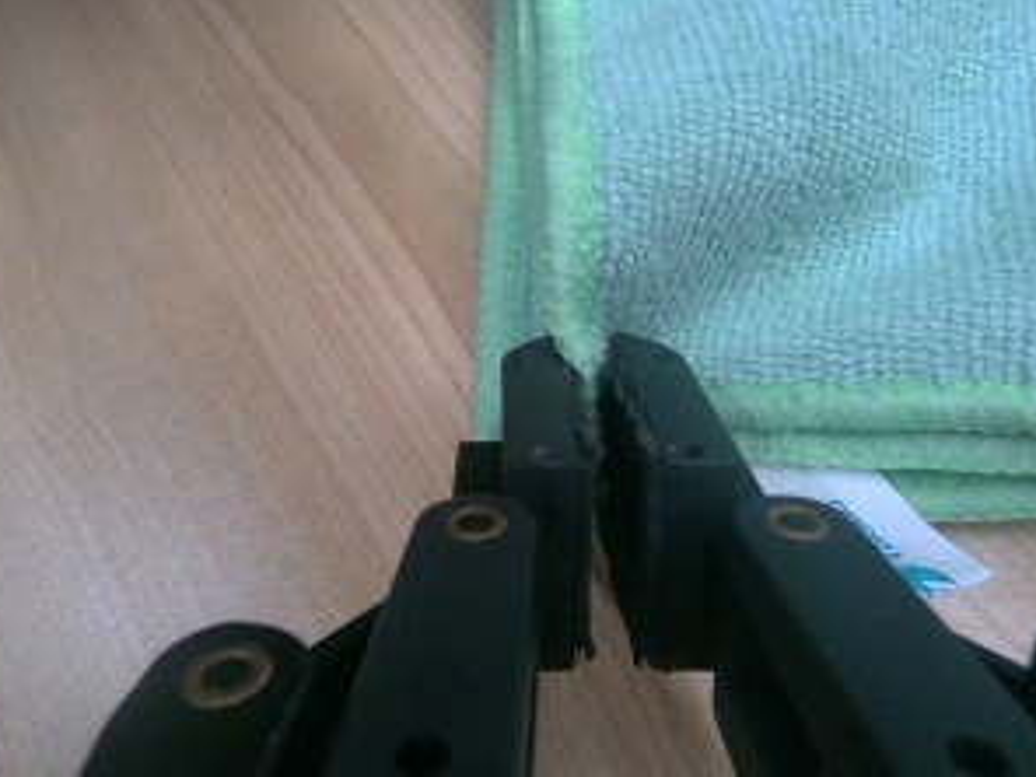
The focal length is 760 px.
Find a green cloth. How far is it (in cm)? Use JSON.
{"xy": [880, 155], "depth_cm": 10.4}
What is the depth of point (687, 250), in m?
0.101
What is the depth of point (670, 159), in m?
0.099
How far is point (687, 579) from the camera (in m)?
0.073
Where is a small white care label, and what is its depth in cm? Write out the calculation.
Pixel: (936, 565)
Opposite edges: (802, 469), (975, 583)
Apparent size = sqrt((975 - 802)^2 + (583 - 469)^2) = 207 px
Real size ≈ 2.5 cm
Distance = focal length * real size / apparent size = 760 * 2.5 / 207 = 9.2 cm
